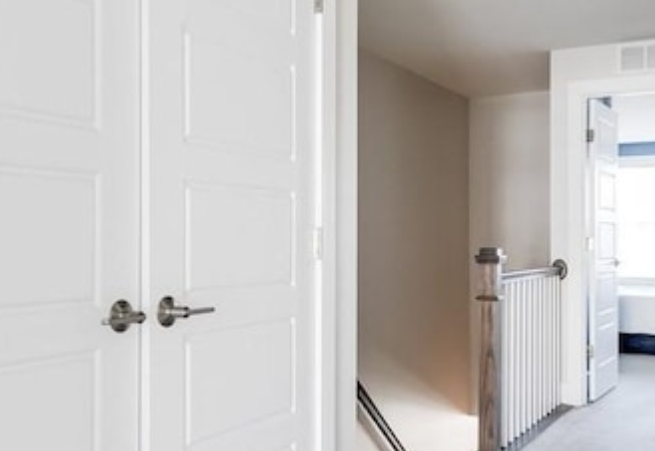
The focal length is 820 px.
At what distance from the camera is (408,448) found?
5.81m

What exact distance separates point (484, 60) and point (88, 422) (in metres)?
4.56

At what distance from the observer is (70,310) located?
1600mm

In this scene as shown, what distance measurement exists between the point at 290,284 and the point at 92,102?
86cm

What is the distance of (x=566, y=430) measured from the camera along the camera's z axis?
15.0 ft

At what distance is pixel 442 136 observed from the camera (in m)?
6.54

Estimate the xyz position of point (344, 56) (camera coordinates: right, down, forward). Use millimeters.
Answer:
(53, -530, 2604)

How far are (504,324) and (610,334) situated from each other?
6.42 feet

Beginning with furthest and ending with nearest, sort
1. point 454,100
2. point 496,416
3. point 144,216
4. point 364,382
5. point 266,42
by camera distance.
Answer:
point 454,100, point 364,382, point 496,416, point 266,42, point 144,216

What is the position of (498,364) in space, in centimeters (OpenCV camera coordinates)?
(84, 69, 400)

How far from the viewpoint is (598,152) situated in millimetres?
5409

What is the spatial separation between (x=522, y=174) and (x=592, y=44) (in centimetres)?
187

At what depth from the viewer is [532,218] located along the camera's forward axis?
22.5 ft

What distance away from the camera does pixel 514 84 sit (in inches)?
255

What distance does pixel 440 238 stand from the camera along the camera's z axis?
21.2ft

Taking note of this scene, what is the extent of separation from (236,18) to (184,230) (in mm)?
582

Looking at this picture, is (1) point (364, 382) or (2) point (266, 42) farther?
(1) point (364, 382)

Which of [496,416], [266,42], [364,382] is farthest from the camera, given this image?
[364,382]

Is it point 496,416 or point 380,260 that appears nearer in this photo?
point 496,416

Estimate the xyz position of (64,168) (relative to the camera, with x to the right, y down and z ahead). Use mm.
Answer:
(-511, -110, 1590)

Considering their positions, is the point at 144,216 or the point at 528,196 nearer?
the point at 144,216

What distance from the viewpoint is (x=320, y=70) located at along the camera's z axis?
96.4 inches

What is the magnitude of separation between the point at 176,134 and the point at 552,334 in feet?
12.1
